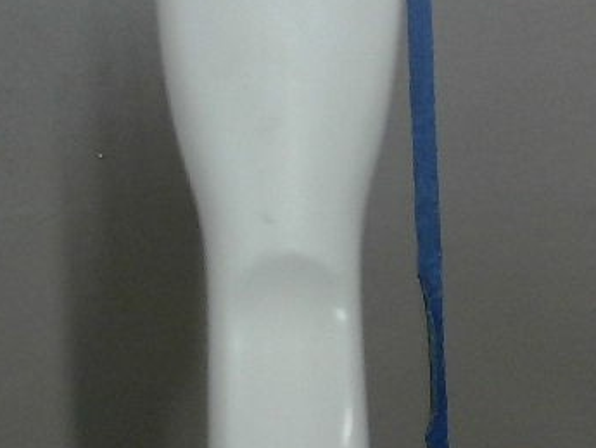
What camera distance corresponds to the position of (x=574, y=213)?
0.341 meters

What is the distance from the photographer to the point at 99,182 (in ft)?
1.018

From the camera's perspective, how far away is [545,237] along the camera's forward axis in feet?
1.113

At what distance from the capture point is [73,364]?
31.3 cm

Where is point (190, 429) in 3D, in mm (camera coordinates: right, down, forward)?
(-43, 82, 321)

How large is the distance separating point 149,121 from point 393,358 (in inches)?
5.38

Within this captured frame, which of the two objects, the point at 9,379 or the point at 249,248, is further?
the point at 9,379

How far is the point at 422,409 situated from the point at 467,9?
6.38 inches

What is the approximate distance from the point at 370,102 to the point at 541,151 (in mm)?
177

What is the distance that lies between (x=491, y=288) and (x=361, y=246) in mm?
56

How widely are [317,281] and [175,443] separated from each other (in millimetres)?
176

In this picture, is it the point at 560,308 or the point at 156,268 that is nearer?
the point at 156,268

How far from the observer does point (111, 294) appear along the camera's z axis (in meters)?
0.314

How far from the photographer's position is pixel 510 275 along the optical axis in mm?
338

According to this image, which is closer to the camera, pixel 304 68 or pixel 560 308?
pixel 304 68

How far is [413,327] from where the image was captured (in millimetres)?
333

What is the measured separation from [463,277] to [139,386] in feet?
0.453

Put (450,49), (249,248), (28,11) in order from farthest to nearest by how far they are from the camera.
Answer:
(450,49) > (28,11) > (249,248)

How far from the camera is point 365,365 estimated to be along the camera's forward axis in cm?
33.1

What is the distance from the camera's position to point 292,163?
0.556 ft

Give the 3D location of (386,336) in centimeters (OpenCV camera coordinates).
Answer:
(3.5, 4.5, 33.2)

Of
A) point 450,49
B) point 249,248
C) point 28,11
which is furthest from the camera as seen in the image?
point 450,49

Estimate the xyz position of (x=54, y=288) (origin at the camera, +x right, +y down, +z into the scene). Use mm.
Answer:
(-96, 26, 310)
